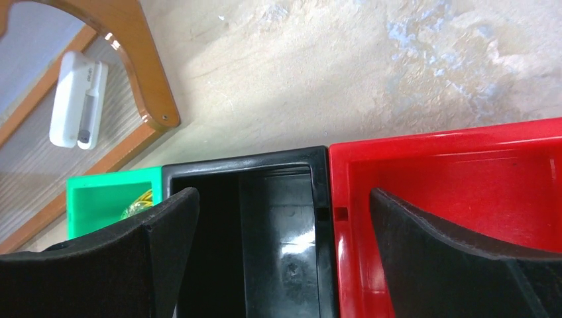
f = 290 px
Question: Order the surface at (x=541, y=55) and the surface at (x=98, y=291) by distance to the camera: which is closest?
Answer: The surface at (x=98, y=291)

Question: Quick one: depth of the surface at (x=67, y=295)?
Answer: 2.4 inches

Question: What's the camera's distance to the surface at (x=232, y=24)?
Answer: 10.9 inches

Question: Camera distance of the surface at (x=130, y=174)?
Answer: 8.5 inches

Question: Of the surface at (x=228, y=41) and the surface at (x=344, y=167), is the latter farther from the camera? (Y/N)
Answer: N

